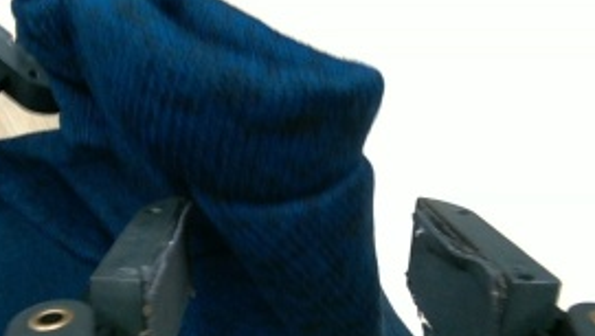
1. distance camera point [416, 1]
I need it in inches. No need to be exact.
Roughly 15 inches from the viewpoint.
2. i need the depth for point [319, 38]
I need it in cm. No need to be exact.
Its depth is about 34 centimeters.
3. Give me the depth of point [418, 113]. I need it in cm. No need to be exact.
Somewhere near 29 centimeters.
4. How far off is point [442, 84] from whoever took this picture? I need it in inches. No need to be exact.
Roughly 12 inches.
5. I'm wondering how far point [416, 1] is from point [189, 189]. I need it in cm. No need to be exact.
It's about 34 centimeters.
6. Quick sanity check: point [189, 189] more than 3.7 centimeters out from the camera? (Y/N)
Y.
